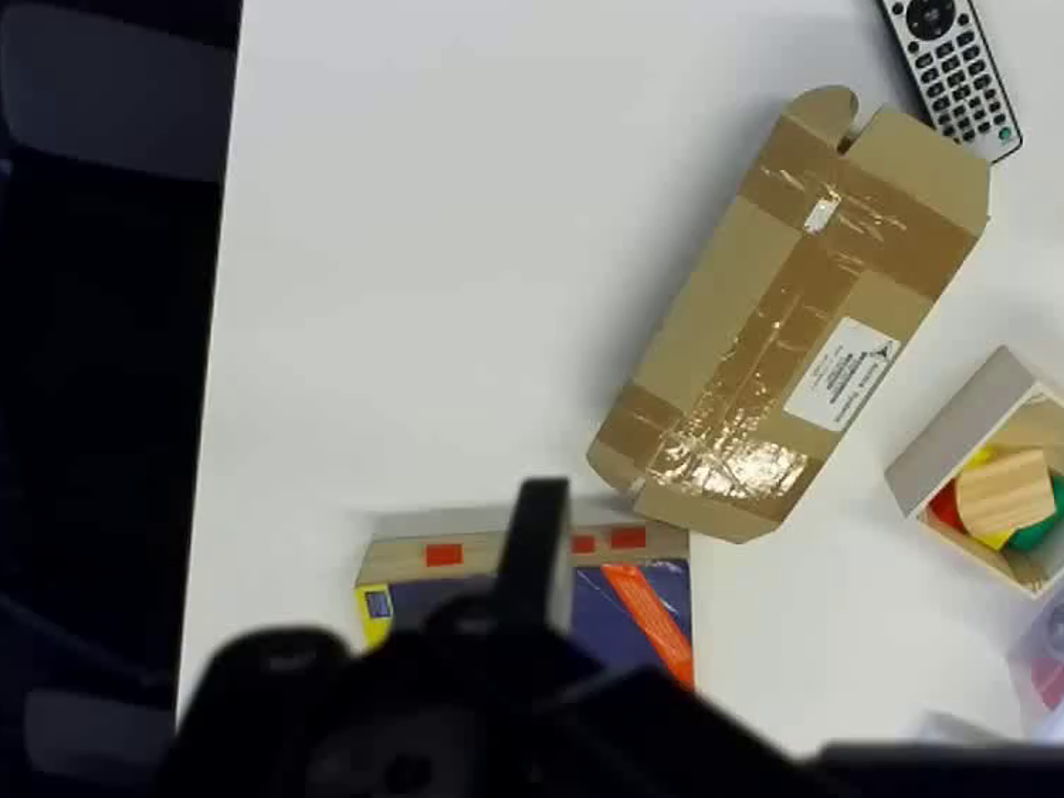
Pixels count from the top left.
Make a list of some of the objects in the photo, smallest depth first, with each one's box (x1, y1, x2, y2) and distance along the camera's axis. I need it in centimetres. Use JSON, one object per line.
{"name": "brown cardboard box", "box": [589, 86, 989, 541], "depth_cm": 63.9}
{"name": "wooden toy block", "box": [956, 449, 1055, 536], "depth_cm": 75.9}

